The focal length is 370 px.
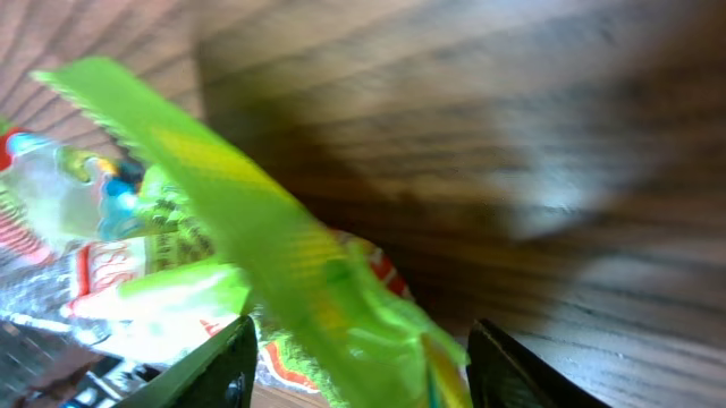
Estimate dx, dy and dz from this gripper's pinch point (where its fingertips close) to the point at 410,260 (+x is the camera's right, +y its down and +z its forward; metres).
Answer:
(0.014, -0.019, 0.004)

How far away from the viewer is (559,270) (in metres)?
0.077

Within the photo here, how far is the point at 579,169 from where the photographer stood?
0.063m

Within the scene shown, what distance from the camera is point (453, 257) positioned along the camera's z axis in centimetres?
9.1

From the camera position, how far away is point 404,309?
9.2cm

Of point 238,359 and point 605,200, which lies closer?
point 605,200

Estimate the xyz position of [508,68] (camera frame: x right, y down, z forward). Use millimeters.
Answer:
(24, -22, 59)

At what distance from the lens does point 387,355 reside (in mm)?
88

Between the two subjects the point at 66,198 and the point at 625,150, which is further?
the point at 66,198

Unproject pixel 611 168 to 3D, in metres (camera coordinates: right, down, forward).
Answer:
(0.041, -0.006, 0.060)

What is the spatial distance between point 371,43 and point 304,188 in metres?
0.048

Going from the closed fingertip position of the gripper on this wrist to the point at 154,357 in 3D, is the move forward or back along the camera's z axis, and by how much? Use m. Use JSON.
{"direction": "forward", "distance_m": 0.022}

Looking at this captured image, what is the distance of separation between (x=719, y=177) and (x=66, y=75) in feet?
0.379

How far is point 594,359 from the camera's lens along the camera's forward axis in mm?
86

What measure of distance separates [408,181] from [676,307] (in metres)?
0.056

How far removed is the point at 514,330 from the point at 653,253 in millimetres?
40

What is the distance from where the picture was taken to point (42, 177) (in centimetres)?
13.0

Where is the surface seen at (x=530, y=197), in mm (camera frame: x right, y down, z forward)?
(33, -1, 71)

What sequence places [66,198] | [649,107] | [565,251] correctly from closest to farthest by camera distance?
[649,107] < [565,251] < [66,198]

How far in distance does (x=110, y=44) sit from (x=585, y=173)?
13.4 centimetres

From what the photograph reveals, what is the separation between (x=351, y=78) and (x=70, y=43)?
11.2 centimetres

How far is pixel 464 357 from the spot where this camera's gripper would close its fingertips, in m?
0.028

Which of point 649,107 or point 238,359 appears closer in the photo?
point 649,107

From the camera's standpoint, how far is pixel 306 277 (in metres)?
0.085

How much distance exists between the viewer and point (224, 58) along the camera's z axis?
0.091m

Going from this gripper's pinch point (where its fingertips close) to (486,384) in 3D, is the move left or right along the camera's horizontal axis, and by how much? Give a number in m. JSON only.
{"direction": "right", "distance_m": 0.028}

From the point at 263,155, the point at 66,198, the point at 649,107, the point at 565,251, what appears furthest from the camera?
the point at 66,198
